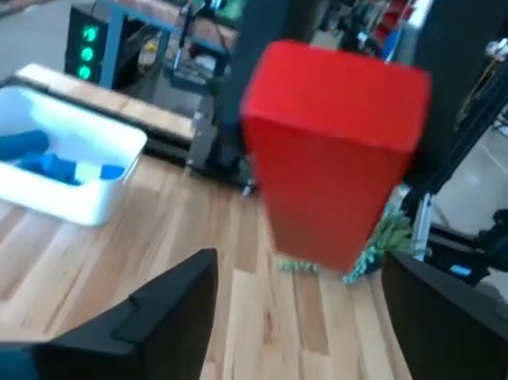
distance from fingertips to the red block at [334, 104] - 6.3 cm
